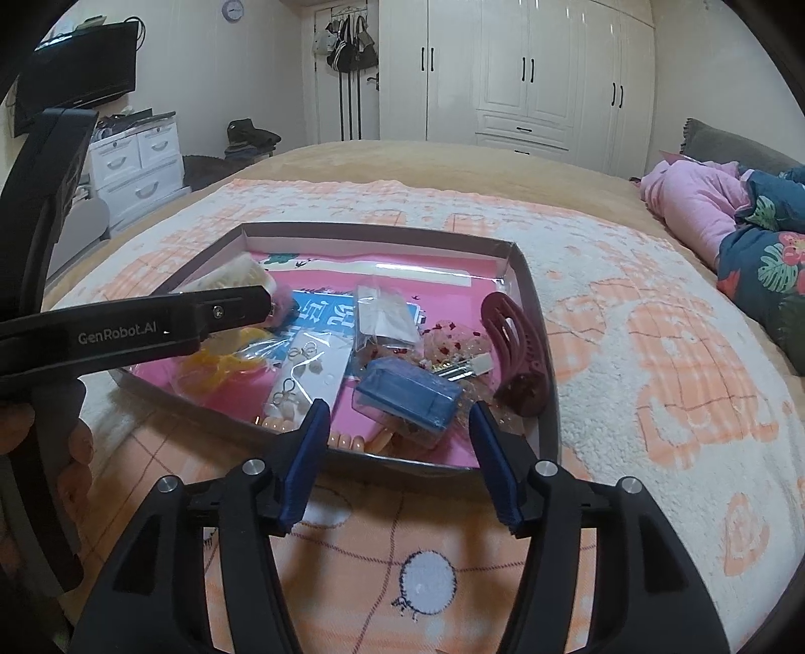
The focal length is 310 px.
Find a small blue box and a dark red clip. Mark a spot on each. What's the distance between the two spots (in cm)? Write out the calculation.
Small blue box: at (395, 387), depth ≈ 13.2 cm
Dark red clip: at (524, 389), depth ≈ 14.6 cm
Gap in the image plane ≈ 6.5 cm
Depth gap = 14.6 - 13.2 = 1.4 cm
Total distance = √(gap in the image plane² + depth gap²) = √(6.5² + 1.4²) = 6.6 cm
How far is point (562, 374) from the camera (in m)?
0.19
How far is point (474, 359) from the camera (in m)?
0.17
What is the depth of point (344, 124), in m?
2.66
